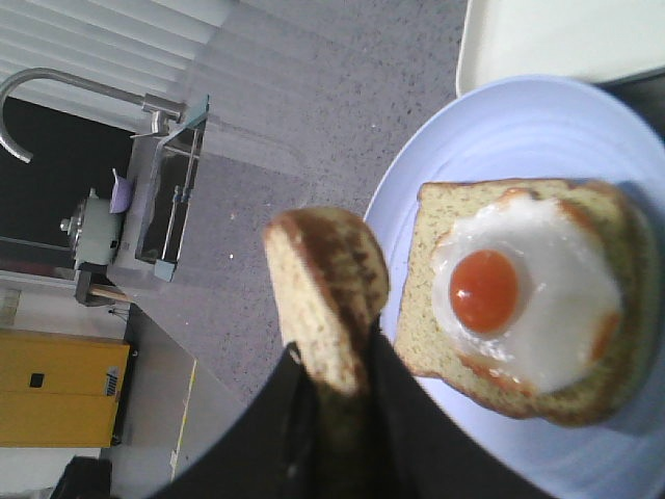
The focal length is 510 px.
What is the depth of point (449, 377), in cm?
25.7
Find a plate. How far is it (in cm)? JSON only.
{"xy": [530, 127], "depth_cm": 25.6}
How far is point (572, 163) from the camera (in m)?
0.24
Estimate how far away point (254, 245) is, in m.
0.61
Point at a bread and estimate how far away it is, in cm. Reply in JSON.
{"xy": [587, 400], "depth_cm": 20.1}
